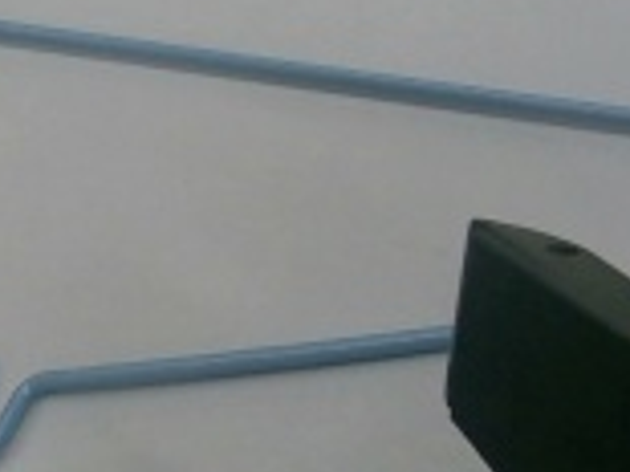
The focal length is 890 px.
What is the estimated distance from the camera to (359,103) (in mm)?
229

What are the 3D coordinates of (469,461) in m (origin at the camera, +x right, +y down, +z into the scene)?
(0.028, 0.043, 0.180)

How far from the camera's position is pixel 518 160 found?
219mm

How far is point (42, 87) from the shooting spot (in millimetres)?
232

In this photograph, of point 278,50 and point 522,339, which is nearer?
point 522,339

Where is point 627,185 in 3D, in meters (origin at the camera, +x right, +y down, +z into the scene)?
(0.066, -0.011, 0.216)

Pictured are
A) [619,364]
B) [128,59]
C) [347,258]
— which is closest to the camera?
[619,364]

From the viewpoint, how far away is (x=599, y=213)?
0.695 ft

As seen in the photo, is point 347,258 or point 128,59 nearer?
point 347,258

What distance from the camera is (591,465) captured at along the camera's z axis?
8.6 cm

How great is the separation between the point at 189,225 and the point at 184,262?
0.033 ft

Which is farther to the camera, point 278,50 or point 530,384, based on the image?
point 278,50

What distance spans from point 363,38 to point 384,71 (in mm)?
13

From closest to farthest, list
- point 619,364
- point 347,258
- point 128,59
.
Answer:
point 619,364 → point 347,258 → point 128,59

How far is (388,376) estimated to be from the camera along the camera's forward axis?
0.189 meters

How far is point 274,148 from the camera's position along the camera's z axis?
221 mm

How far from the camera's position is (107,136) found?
223 millimetres

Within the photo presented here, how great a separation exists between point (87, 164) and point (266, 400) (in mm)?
77

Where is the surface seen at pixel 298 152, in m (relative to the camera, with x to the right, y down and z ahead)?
(-0.005, -0.020, 0.221)

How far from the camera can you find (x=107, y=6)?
0.817 ft

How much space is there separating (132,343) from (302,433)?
0.136 ft

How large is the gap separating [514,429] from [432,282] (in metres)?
0.105

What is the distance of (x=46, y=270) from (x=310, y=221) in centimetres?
6.3
